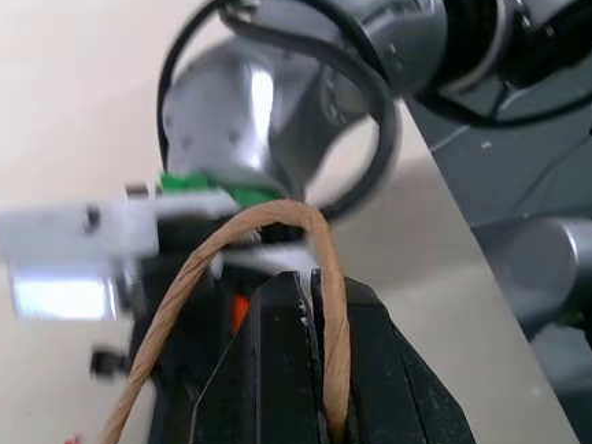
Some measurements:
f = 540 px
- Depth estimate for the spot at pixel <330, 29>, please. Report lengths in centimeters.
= 22.9
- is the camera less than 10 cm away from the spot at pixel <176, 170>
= no
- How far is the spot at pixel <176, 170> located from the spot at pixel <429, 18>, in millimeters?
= 132
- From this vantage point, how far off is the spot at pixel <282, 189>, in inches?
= 8.5
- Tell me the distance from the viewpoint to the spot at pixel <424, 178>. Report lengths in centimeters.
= 37.5
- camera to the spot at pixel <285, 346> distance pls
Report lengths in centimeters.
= 6.8
